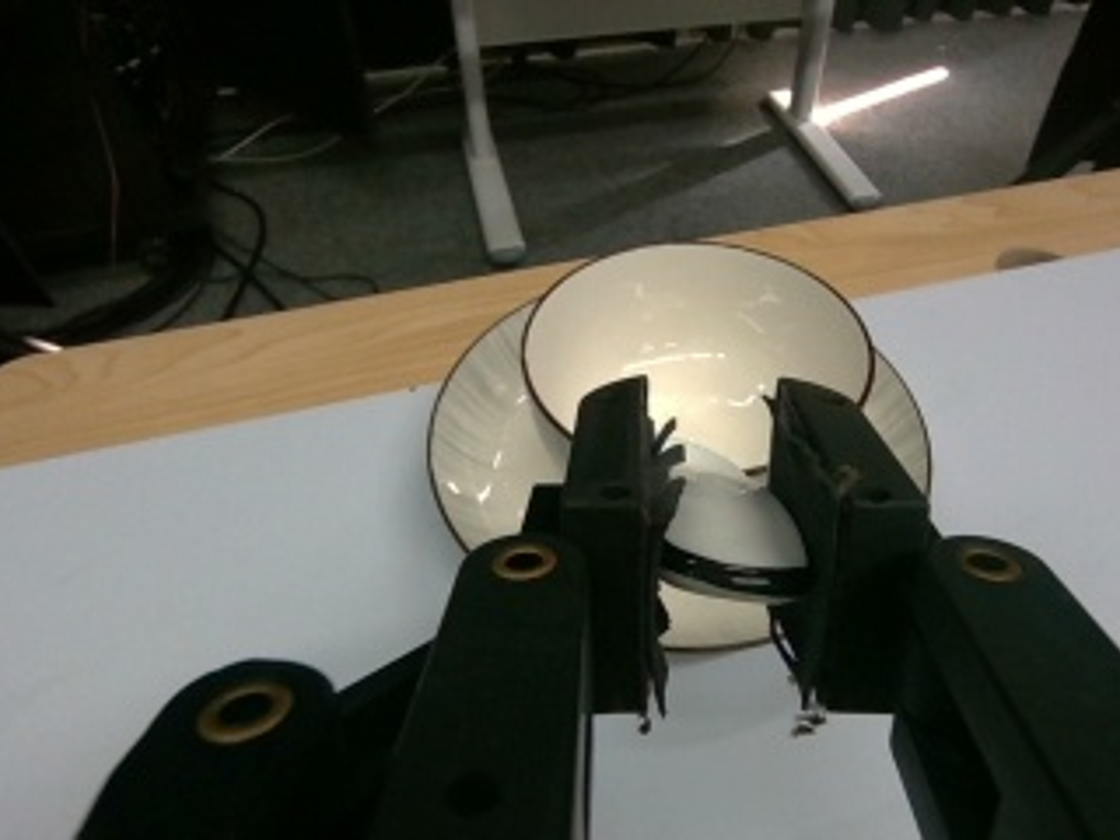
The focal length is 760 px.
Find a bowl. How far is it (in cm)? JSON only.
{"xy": [705, 316], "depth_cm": 29.4}
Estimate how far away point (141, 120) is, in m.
1.223
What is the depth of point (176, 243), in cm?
139.2
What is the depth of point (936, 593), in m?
0.071
